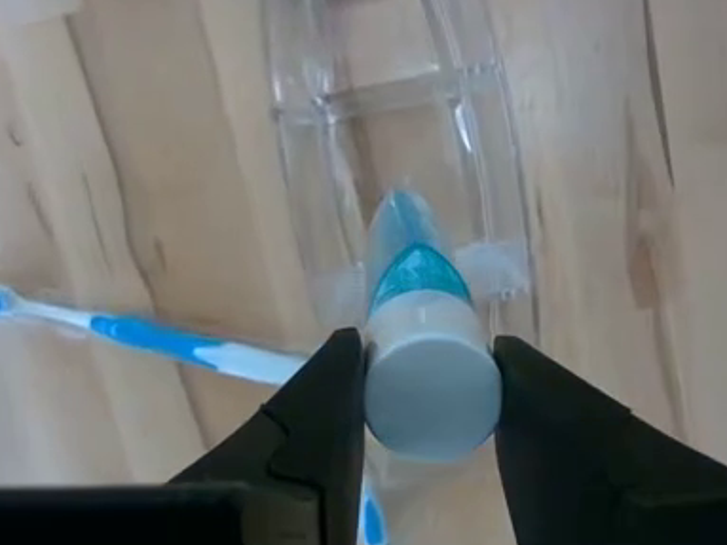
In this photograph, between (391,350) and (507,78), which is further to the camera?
(507,78)

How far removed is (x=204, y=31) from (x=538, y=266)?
0.558 ft

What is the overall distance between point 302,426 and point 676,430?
0.254 meters

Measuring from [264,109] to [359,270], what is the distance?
79 mm

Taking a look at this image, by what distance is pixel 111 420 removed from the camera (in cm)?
28.8

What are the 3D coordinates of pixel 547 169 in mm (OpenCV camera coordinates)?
(76, -43, 252)

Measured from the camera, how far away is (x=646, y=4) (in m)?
0.236

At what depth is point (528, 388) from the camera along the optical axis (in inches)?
3.28

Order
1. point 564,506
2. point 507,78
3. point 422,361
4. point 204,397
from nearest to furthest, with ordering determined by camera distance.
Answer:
point 564,506 → point 422,361 → point 507,78 → point 204,397

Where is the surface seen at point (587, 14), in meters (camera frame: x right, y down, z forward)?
(0.089, -0.102, 0.238)

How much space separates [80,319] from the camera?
27.5cm

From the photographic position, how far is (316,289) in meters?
0.269

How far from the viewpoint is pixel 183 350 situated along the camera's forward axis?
0.271m

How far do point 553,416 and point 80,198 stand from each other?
0.807 feet

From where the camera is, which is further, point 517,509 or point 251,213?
point 251,213

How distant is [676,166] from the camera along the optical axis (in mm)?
249

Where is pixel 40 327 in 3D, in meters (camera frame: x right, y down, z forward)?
(-0.146, 0.025, 0.280)

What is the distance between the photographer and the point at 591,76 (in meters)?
0.243

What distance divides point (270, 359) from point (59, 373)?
0.099 metres

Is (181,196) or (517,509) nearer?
(517,509)

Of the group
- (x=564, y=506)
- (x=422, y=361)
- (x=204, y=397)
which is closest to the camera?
(x=564, y=506)

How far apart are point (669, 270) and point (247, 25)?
203 mm

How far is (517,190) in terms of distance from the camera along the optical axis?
255 millimetres
